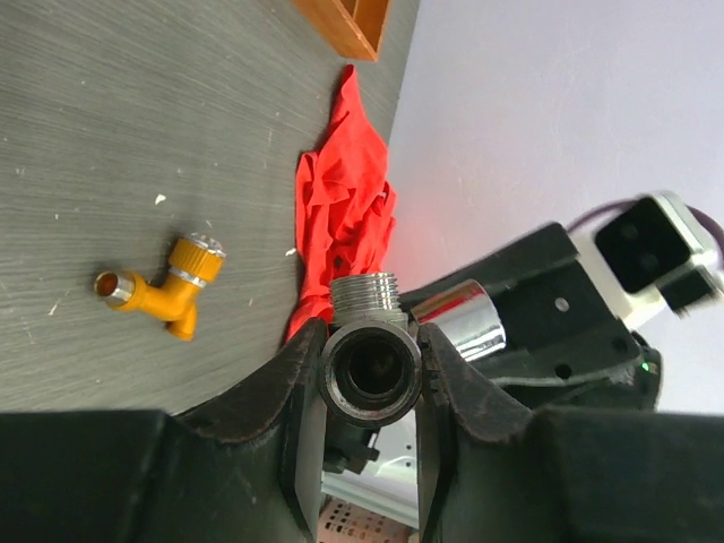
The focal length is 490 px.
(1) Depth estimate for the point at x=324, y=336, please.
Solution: 13.1 cm
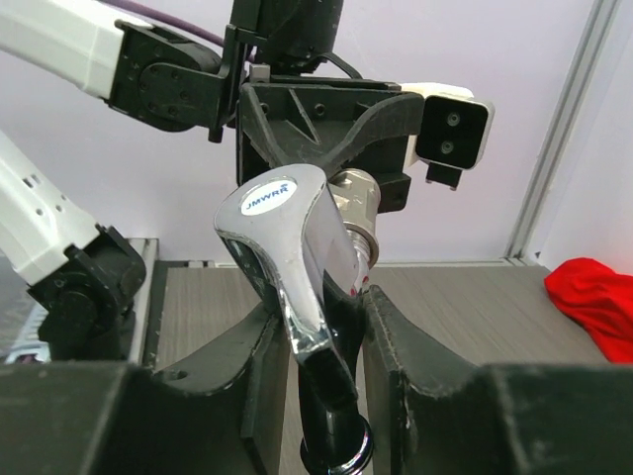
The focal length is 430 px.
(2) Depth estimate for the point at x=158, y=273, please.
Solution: 64.6 cm
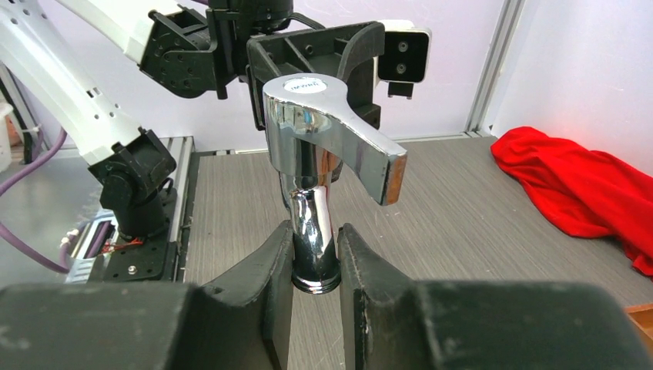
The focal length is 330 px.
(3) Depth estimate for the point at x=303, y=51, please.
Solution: 21.9 cm
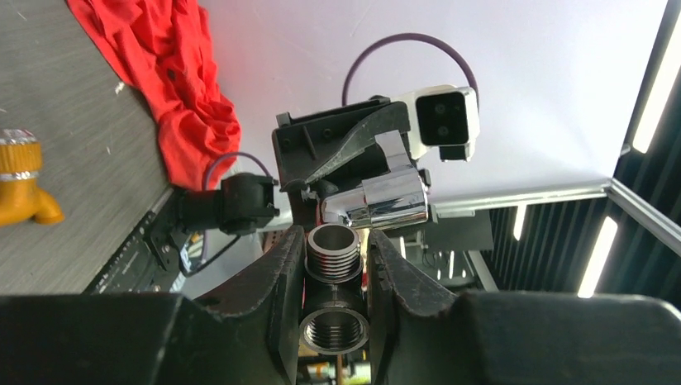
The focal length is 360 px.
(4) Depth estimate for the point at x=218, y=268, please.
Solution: 68.0 cm
